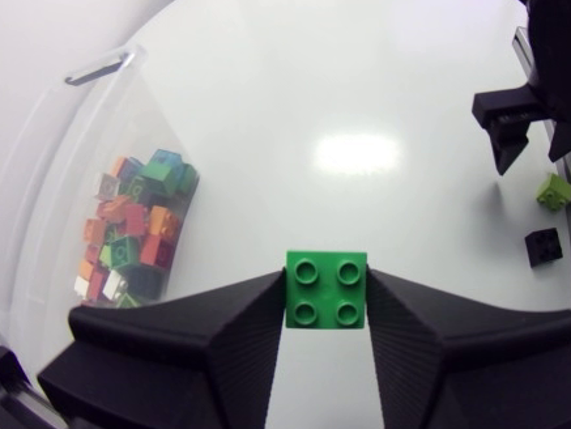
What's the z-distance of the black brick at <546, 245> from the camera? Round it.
It's about 0.19 m away.
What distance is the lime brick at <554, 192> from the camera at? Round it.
0.20 m, roughly.
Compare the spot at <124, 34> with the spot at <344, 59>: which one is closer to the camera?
The spot at <344, 59>, I think.
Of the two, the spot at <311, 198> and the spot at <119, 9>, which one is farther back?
I think the spot at <119, 9>.
